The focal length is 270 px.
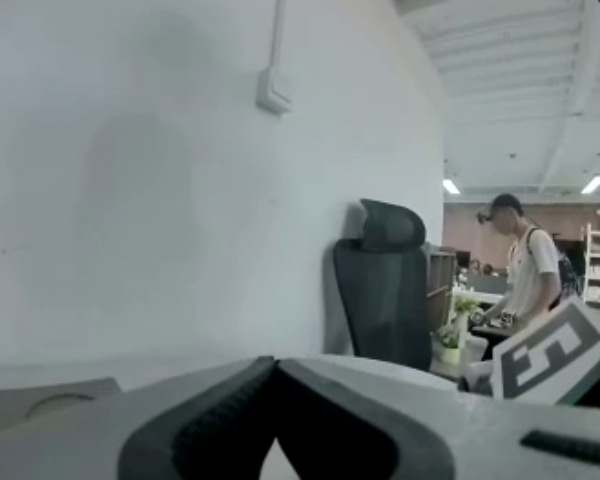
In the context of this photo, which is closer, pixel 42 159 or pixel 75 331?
pixel 42 159

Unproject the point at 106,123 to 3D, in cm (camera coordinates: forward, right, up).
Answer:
(35.7, -30.8, 18.6)

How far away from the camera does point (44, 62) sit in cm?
26.4

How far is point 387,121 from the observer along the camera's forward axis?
1.228 meters

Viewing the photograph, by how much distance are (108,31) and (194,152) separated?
270 mm

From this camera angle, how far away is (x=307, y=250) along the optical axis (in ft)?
2.579

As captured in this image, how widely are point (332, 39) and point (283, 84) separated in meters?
0.454

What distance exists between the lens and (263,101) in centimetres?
58.6

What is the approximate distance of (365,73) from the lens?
40.98 inches

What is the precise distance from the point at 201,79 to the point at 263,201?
0.997ft

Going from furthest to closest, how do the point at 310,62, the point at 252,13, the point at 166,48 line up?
the point at 310,62
the point at 252,13
the point at 166,48

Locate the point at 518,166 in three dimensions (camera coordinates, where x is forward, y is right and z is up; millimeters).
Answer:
(4742, 4478, 1419)

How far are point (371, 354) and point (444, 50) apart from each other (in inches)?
102.49

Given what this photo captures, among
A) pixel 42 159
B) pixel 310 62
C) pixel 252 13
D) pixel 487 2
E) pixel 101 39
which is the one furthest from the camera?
pixel 487 2

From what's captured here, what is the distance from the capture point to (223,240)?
559mm

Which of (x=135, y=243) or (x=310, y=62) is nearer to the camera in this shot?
(x=135, y=243)

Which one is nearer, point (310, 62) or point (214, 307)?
point (214, 307)

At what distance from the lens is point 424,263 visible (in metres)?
1.109

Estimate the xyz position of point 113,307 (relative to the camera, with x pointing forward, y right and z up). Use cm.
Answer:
(39.1, -30.4, -11.5)

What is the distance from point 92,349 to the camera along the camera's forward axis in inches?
14.22

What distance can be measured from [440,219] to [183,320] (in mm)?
2307

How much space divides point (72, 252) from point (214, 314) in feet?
0.991

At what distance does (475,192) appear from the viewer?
6272mm
